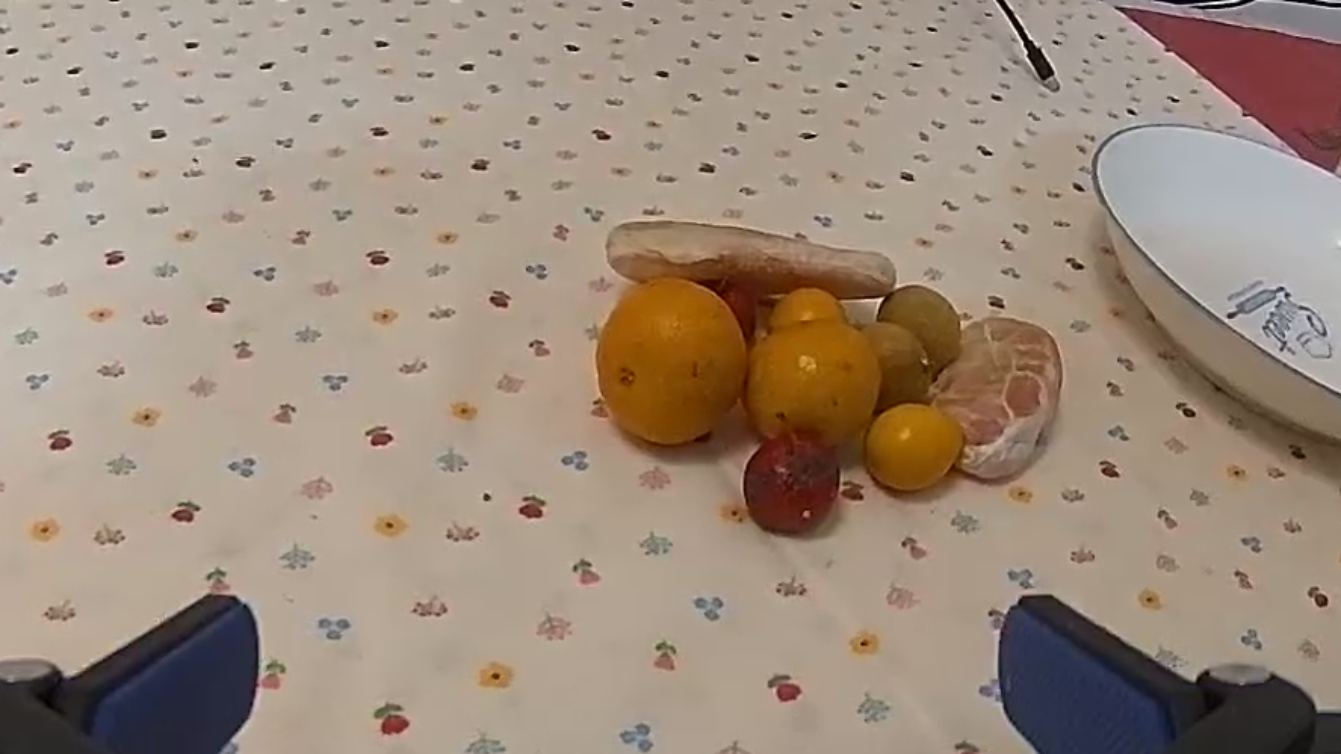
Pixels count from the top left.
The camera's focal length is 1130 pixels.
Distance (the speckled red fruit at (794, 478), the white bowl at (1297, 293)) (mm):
290
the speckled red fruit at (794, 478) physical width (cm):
2.5
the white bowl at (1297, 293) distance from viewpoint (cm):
42.8
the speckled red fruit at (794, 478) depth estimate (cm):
28.5
